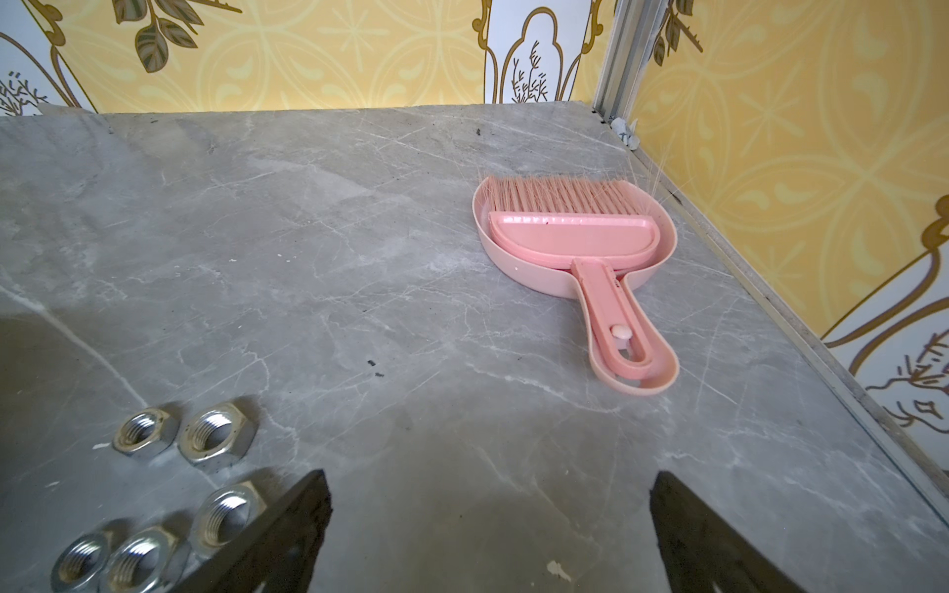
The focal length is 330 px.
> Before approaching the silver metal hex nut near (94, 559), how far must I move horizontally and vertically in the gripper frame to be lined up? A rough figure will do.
Left by 0.15m / down by 0.05m.
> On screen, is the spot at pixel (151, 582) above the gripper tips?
No.
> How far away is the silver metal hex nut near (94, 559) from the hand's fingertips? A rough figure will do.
0.15m.
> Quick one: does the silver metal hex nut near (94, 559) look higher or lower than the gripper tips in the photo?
Lower.
